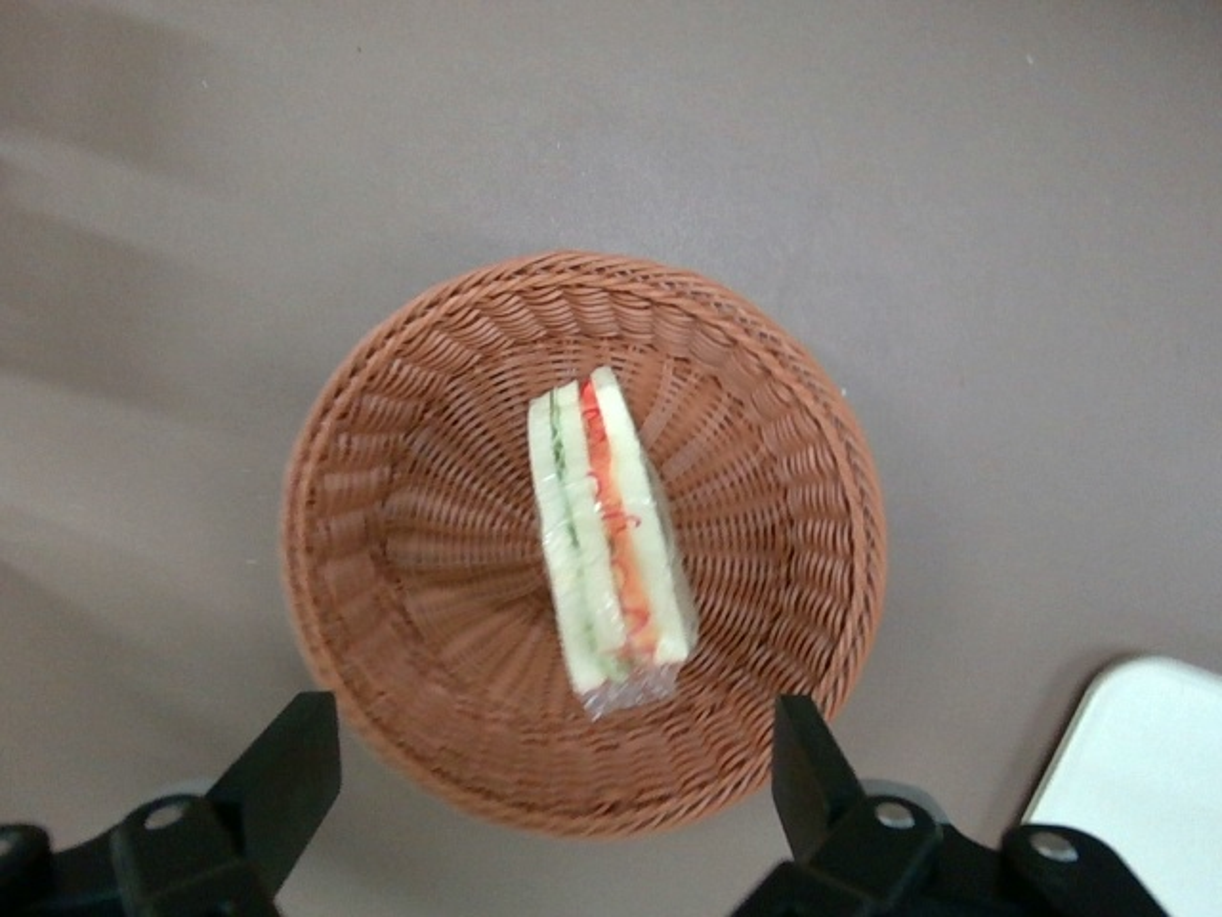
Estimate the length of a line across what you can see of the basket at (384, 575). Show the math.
Physical span ≈ 28.7 cm
Edge pixels: (373, 742), (794, 342)
Span in the image = √((794 − 373)² + (742 − 342)²) = 581 px
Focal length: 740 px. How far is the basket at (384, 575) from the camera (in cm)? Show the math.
Distance from the camera = focal length × physical span ÷ span in the image = 740 × 28.7 ÷ 581 = 36.6 cm
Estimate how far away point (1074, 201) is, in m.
0.369
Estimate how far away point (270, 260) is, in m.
0.392
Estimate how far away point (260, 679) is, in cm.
43.4
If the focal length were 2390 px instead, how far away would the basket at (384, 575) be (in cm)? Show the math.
Distance from the camera = focal length × physical span ÷ span in the image = 2390 × 28.7 ÷ 581 = 118.1 cm
